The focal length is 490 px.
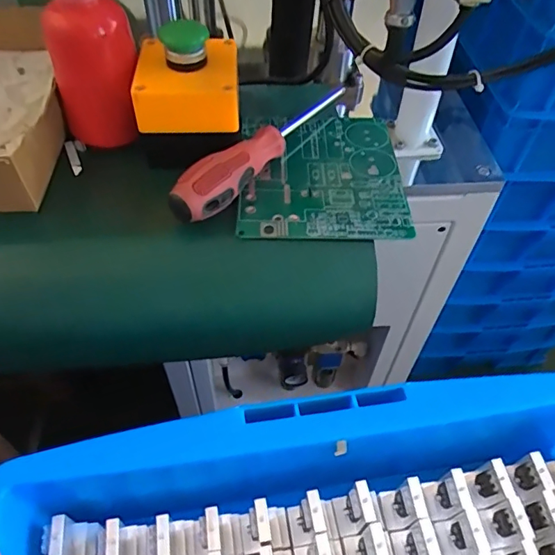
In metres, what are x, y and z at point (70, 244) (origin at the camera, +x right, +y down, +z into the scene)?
(-0.143, -0.023, 0.342)

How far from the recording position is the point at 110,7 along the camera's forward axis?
0.359m

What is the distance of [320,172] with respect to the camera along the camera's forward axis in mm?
377

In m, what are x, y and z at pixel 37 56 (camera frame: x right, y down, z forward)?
(-0.227, -0.209, 0.468)

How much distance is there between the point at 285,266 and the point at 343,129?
149mm

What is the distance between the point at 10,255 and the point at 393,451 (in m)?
0.299

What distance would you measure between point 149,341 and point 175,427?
69 mm

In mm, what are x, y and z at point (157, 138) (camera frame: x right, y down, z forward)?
(-87, -101, 359)

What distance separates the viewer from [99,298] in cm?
34.2

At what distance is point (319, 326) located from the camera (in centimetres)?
35.6

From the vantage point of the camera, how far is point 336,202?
35.8cm

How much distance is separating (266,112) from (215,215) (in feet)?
0.464

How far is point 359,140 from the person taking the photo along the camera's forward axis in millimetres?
406

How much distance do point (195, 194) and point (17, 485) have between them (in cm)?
20.3

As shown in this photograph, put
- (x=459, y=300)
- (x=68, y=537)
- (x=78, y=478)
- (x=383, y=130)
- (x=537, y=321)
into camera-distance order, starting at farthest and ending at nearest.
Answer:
1. (x=537, y=321)
2. (x=459, y=300)
3. (x=383, y=130)
4. (x=68, y=537)
5. (x=78, y=478)

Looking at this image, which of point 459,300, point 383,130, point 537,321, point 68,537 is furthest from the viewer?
point 537,321

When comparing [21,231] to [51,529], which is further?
[21,231]

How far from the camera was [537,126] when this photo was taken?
2.287 ft

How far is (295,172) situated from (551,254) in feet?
2.409

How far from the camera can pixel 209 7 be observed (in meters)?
1.319

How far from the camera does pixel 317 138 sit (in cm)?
41.3

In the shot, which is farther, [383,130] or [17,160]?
[383,130]
